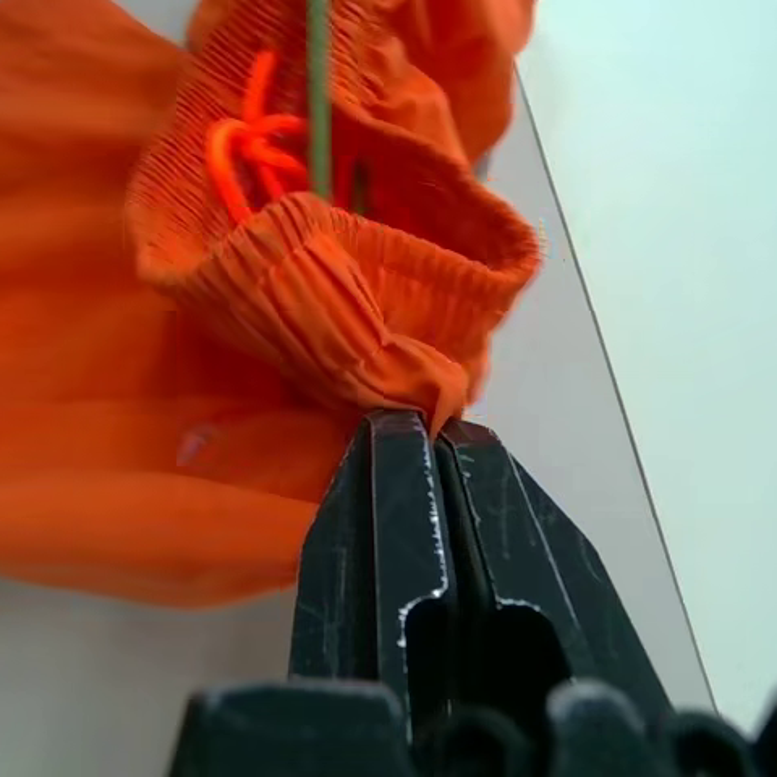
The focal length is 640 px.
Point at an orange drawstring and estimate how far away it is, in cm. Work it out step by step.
Pixel: (248, 136)
Opposite edges: (206, 158), (295, 116)
Size in pixels = √((295 − 206)² + (158 − 116)²) = 98 px
Actual size ≈ 2.0 cm
Depth = focal length × actual size ÷ size in pixels = 640 × 2.0 ÷ 98 = 13.1 cm
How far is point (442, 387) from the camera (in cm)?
8.9
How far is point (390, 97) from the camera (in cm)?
13.1
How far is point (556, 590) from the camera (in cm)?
6.1
